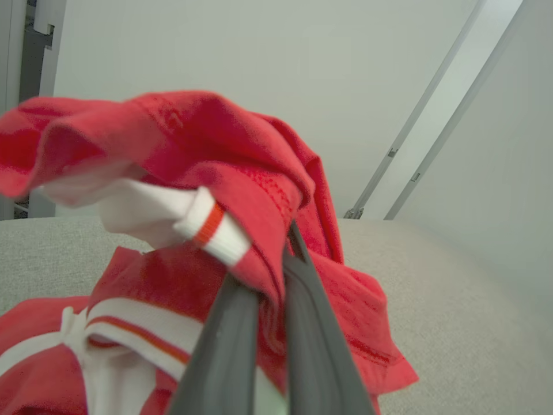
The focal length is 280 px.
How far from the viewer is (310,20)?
0.598 metres

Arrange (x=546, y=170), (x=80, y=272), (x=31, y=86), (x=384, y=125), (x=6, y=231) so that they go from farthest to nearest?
(x=384, y=125)
(x=546, y=170)
(x=31, y=86)
(x=6, y=231)
(x=80, y=272)

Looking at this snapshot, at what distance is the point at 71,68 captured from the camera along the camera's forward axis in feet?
1.365

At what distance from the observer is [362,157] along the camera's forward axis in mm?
1027

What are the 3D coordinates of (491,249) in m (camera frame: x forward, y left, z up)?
(0.809, -0.627, -0.124)

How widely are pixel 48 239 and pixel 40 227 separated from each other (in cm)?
2.8

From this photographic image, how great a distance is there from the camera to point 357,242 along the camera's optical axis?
49.8cm

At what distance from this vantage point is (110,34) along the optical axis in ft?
1.377

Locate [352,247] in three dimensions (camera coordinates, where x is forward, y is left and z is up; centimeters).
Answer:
(46.7, -12.4, -6.6)

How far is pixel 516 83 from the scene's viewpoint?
78.4cm

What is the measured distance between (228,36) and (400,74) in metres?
0.608

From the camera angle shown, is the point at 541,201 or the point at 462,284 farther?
the point at 541,201

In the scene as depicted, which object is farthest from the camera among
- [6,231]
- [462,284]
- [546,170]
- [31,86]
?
[546,170]

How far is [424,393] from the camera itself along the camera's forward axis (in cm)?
26.2

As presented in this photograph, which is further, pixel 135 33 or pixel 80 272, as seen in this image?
pixel 135 33

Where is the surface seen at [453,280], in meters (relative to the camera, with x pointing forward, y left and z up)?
(0.523, -0.331, -0.138)

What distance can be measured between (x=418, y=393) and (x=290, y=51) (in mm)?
638

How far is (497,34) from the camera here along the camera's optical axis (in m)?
0.843

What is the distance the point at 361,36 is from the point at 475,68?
1.604 feet

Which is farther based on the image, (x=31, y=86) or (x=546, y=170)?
(x=546, y=170)

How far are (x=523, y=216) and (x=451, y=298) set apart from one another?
51.5 cm

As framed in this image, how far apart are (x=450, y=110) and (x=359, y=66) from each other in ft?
1.447

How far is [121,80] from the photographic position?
1.528 ft
